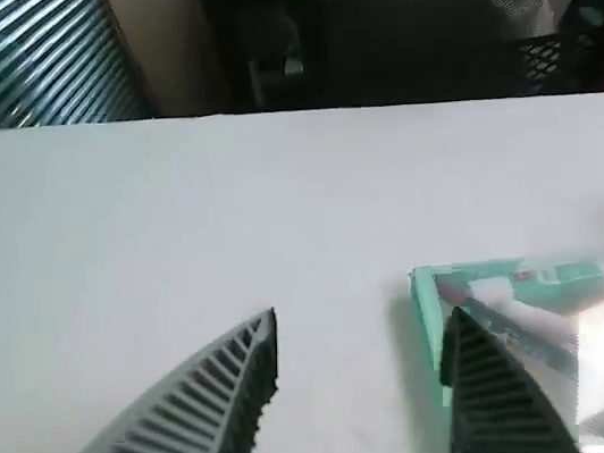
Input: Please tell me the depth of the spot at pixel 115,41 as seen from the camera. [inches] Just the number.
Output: 38.9
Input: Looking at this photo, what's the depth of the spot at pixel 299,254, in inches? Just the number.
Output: 13.2
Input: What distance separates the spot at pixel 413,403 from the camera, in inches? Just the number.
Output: 10.0
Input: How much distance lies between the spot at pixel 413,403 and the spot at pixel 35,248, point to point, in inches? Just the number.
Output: 10.9
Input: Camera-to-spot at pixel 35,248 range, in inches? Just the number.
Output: 14.3
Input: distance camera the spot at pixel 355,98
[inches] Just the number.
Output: 28.6
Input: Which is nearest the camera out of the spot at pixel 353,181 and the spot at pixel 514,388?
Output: spot at pixel 514,388
